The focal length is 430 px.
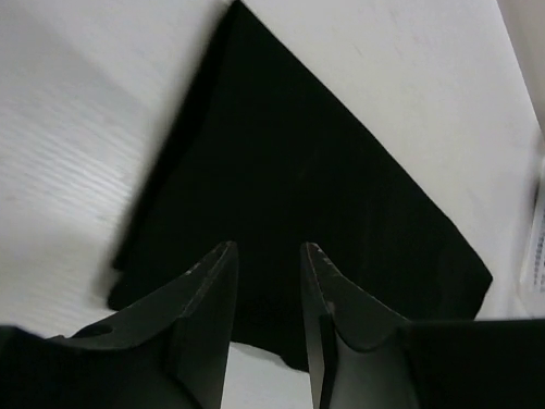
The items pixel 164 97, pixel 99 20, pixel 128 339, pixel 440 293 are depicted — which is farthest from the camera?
pixel 440 293

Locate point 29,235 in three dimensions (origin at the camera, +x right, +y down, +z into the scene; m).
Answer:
(-0.094, 0.012, 0.165)

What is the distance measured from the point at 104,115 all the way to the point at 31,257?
0.214 ft

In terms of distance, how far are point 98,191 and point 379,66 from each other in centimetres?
24.8

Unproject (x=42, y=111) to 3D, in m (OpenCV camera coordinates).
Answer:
(-0.090, -0.036, 0.166)

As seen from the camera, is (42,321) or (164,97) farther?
(164,97)

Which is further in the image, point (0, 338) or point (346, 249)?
point (346, 249)

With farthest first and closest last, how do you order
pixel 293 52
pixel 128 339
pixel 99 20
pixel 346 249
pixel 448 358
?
pixel 346 249, pixel 293 52, pixel 99 20, pixel 128 339, pixel 448 358

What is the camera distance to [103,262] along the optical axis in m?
0.187

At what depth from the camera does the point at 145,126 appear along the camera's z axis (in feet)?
0.647

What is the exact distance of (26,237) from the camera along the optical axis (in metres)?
0.164

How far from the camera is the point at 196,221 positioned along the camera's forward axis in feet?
0.713

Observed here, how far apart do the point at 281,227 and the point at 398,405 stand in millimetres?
213

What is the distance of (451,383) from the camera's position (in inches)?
1.25

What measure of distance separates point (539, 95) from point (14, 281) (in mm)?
782

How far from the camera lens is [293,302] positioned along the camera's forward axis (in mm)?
262

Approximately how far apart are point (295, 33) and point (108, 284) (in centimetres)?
18.5

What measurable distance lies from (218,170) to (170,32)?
7.1cm

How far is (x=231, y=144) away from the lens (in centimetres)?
23.1

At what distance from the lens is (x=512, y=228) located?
24.83 inches

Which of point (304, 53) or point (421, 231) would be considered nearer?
point (304, 53)

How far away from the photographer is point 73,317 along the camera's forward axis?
178mm

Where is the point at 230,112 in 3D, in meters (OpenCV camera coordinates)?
(-0.023, -0.050, 0.230)
